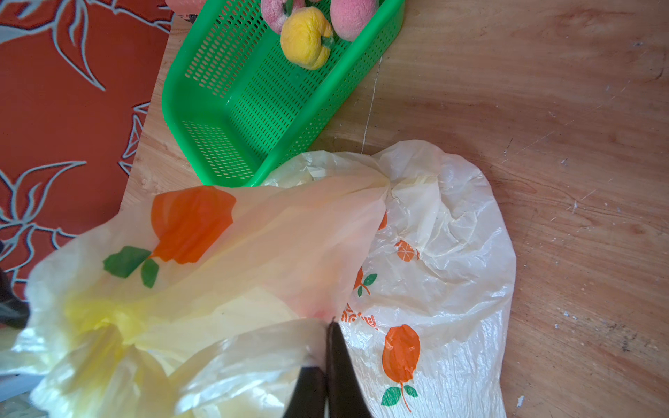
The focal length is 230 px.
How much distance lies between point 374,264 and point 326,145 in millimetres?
181

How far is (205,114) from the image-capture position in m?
0.420

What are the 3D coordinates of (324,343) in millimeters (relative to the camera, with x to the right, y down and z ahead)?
(-1, 45, 81)

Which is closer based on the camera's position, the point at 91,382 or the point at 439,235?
the point at 91,382

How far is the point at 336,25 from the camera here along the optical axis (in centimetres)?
31.5

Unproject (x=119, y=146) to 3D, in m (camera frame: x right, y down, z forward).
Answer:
(-0.524, -0.134, 0.590)

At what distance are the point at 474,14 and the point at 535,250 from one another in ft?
0.882

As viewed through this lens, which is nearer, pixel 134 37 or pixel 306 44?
pixel 306 44

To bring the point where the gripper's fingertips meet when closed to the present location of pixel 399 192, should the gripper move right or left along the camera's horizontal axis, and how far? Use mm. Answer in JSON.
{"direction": "right", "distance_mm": 78}

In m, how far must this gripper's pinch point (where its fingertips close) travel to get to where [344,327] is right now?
0.206

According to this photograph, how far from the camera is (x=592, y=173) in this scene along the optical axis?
0.762 ft

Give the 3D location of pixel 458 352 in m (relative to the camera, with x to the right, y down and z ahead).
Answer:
(0.133, 0.141, 0.237)

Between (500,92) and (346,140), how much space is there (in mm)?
191

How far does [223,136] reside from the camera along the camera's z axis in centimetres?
41.9

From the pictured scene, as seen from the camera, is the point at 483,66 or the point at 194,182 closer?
the point at 483,66

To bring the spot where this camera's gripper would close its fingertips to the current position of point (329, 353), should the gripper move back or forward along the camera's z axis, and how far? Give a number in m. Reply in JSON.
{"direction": "back", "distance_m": 0.019}

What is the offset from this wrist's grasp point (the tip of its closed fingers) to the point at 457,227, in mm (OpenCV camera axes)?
(135, -28, 148)

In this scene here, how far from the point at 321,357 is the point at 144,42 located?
78.5 centimetres

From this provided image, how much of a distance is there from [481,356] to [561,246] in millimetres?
132

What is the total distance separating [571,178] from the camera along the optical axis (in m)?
0.238

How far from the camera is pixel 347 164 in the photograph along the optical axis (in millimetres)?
284

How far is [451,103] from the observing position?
291 millimetres

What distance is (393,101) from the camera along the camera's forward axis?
32.1 cm

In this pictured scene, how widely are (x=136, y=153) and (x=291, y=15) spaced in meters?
0.558

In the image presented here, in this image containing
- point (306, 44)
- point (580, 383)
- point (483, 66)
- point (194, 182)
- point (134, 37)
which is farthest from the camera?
point (134, 37)

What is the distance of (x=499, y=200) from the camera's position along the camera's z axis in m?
0.261

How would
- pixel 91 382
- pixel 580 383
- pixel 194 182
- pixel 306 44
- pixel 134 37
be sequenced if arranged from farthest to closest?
pixel 134 37 > pixel 194 182 > pixel 306 44 > pixel 580 383 > pixel 91 382
